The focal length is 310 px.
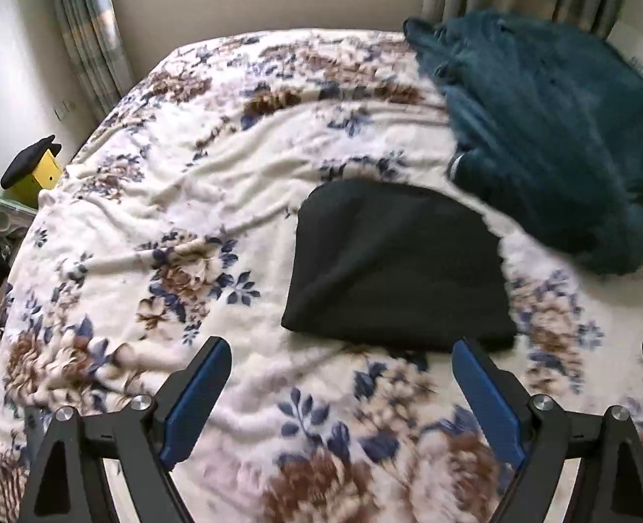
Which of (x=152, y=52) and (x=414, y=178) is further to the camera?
(x=152, y=52)

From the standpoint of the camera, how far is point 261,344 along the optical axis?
347 millimetres

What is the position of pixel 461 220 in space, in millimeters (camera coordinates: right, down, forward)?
(211, -61, 426)

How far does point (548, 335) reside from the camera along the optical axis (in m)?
0.35

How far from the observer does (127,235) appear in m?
0.43

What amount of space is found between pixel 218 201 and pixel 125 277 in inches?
7.57

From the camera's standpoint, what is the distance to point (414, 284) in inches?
14.57

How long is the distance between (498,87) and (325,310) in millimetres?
597

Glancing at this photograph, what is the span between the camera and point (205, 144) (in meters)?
0.54

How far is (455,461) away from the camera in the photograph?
11.07 inches

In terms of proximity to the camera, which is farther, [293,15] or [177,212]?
[293,15]

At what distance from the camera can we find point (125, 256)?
41.3 centimetres

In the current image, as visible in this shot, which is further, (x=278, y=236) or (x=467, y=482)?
(x=278, y=236)

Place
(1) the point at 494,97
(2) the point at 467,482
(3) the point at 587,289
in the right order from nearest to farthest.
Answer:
(2) the point at 467,482 < (3) the point at 587,289 < (1) the point at 494,97

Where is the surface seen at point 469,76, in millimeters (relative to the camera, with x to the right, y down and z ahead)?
(348, -438, 566)

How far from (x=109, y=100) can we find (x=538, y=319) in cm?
197.7

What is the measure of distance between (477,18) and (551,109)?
48.6 cm

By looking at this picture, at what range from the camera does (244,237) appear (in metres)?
0.42

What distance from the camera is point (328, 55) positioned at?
2.383 ft

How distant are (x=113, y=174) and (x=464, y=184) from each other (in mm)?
700

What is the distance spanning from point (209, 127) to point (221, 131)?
39 millimetres

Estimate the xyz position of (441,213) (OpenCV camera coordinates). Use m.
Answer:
(0.180, -0.071, 0.430)

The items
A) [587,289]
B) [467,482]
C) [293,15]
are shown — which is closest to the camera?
[467,482]
